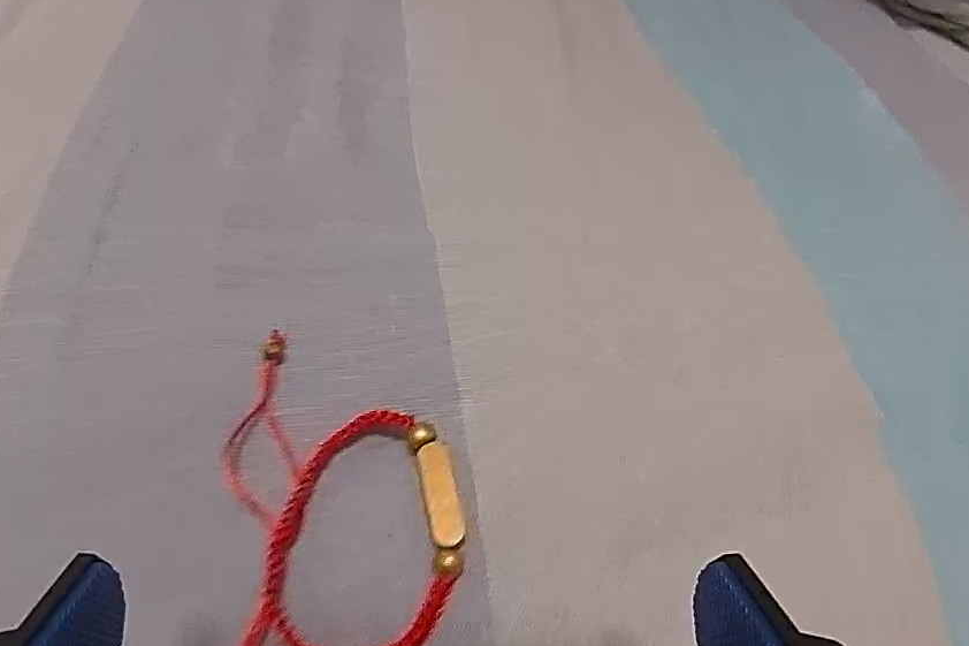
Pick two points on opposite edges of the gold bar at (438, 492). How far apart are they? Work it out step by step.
Real span ≈ 3.0 cm
Edge pixels: (427, 442), (452, 550)
Span in the image = √((452 − 427)² + (550 − 442)²) = 111 px
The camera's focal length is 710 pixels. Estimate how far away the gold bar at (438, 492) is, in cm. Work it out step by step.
Distance from the camera = focal length × real span / span in the image = 710 × 3.0 / 111 = 19.2 cm
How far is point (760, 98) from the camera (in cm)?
32.9
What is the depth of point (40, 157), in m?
0.255
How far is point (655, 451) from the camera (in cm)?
20.5
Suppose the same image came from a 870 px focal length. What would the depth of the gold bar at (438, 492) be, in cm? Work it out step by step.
Distance from the camera = focal length × real span / span in the image = 870 × 3.0 / 111 = 23.5 cm
